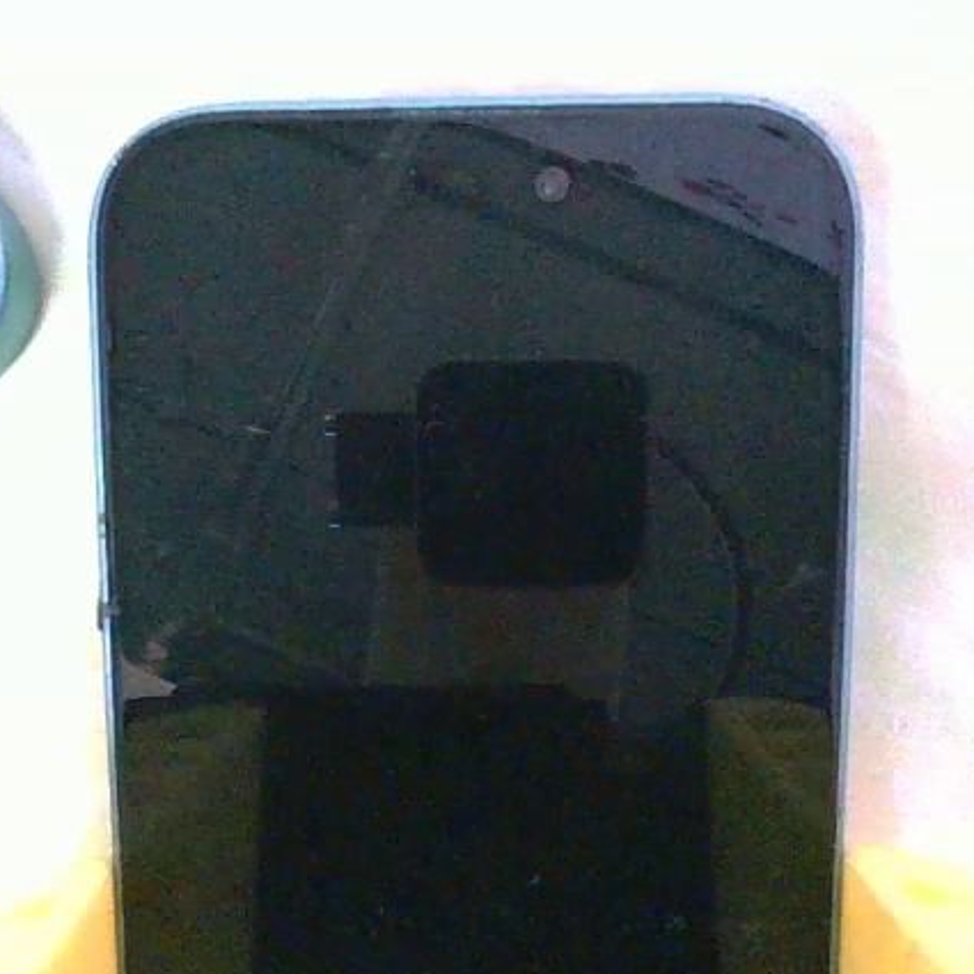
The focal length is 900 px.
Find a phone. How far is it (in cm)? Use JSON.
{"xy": [477, 461], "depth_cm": 8.6}
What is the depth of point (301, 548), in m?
0.09
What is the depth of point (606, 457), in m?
0.09
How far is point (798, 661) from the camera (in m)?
0.09
